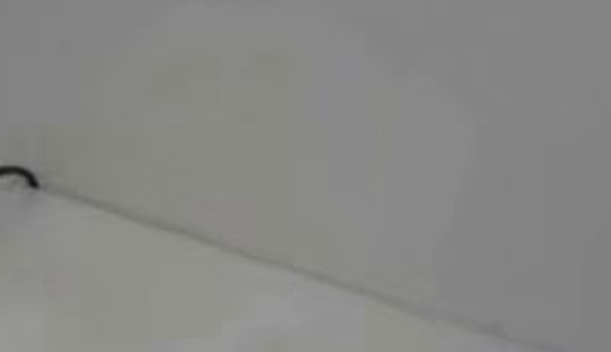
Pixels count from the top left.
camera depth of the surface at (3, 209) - 57.7 centimetres.
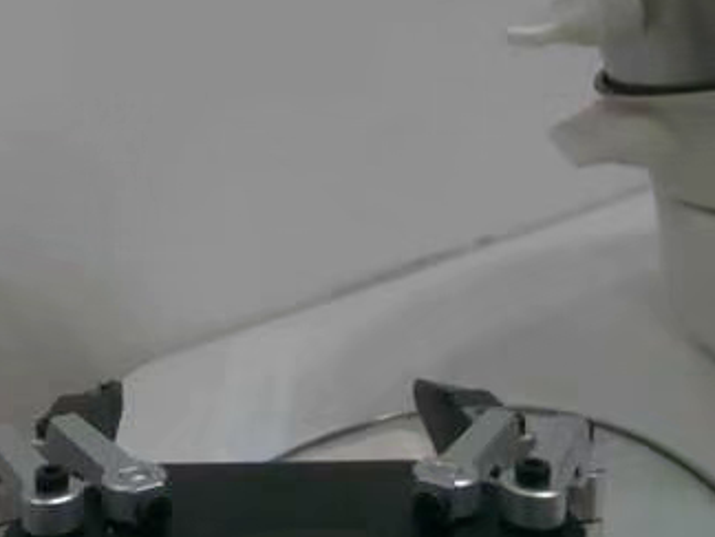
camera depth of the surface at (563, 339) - 48.9 centimetres.
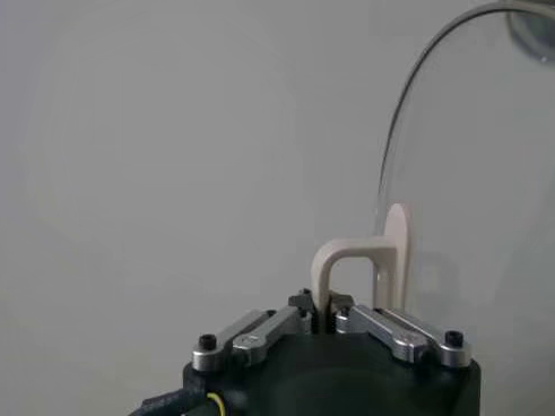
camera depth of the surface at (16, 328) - 81.7 centimetres.
